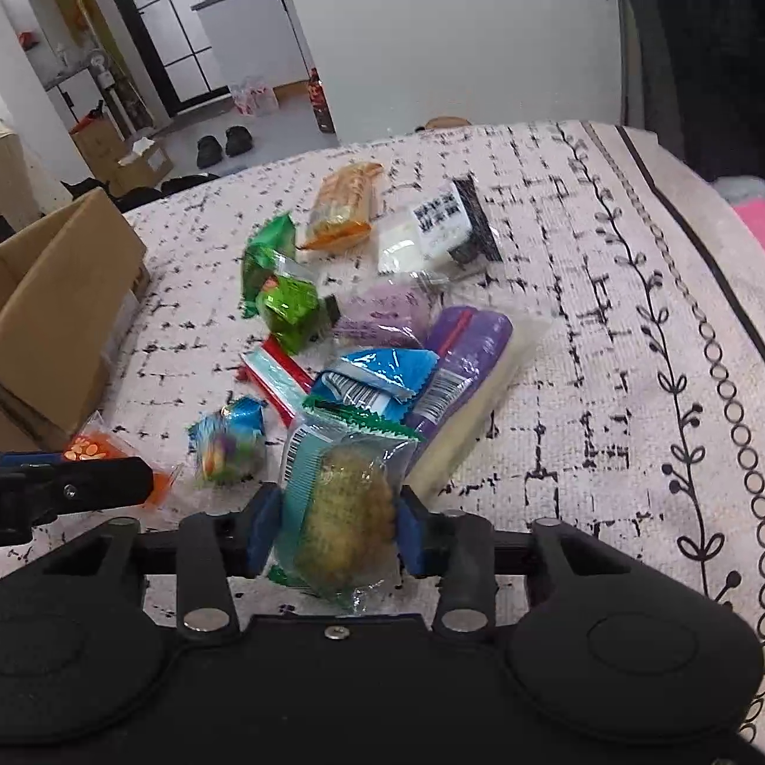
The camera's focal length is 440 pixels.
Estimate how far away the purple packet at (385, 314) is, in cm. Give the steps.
Physical size ≈ 4.1 cm
Edges: (341, 311), (429, 318)
Size in the image = √((429 − 341)² + (318 − 311)²) = 88 px
Depth = focal length × physical size / size in the image = 440 × 4.1 / 88 = 20.5 cm
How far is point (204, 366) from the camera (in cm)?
25.8
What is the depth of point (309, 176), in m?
0.362
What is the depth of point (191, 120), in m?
2.379
